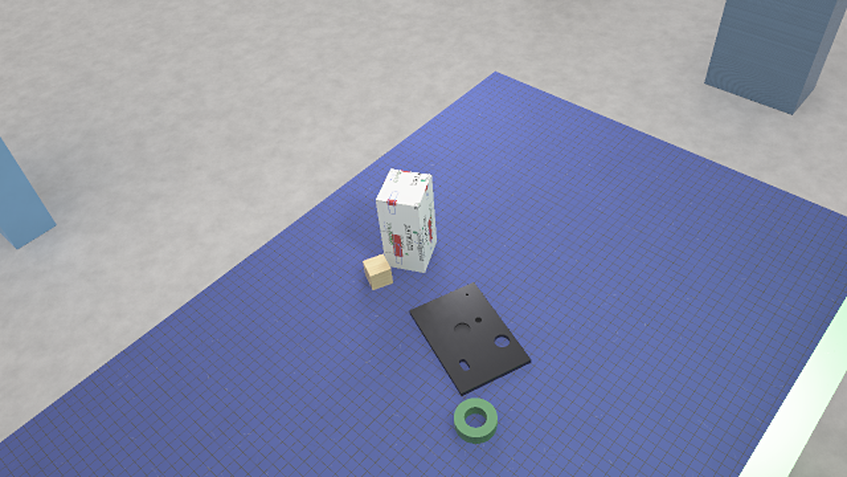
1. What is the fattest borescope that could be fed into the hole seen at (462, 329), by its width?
26 mm
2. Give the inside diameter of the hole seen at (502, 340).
24 mm
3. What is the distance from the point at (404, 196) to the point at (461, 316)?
209 mm
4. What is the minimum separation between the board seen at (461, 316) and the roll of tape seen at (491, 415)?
18 mm
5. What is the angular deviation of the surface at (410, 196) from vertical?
90 degrees
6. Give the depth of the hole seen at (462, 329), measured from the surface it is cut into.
4 mm
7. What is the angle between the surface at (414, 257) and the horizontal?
90 degrees
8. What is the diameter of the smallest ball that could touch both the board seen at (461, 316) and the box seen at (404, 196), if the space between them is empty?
63 mm
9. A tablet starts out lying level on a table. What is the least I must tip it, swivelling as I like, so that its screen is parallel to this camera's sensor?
44 degrees
